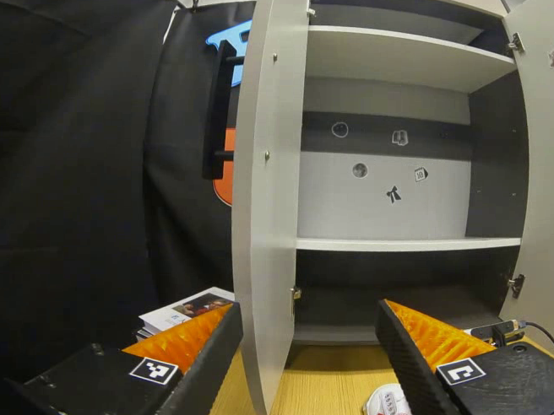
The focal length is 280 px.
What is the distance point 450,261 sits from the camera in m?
0.619

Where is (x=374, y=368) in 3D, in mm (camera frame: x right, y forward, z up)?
(189, 457, -400)

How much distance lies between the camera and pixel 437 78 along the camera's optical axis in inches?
20.15

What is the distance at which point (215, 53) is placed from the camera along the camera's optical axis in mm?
887

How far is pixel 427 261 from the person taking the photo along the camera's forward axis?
63.2 cm

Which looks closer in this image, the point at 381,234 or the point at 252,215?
the point at 252,215

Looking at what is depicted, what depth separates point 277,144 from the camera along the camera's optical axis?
0.259m

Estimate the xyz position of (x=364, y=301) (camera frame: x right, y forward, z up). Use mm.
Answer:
(193, 566, -251)

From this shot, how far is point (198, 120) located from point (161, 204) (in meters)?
0.367

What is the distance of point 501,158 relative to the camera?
0.449 m

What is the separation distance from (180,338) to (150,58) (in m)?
1.055

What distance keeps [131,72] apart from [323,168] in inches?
30.04

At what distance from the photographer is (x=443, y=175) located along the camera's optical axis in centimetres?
61.6

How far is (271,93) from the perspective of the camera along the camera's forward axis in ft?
0.718

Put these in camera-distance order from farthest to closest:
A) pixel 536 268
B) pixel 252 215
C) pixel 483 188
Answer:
pixel 483 188
pixel 536 268
pixel 252 215

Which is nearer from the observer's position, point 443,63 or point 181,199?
point 443,63

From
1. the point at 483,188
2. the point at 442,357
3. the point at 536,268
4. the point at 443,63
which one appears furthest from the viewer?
the point at 483,188

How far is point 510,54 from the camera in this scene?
0.326 m

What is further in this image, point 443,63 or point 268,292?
point 443,63

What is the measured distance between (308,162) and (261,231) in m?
0.493

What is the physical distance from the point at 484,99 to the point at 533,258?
0.473 metres

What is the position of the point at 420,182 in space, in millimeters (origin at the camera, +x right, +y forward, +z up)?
(376, 633, 71)

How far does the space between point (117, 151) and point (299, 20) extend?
726 millimetres
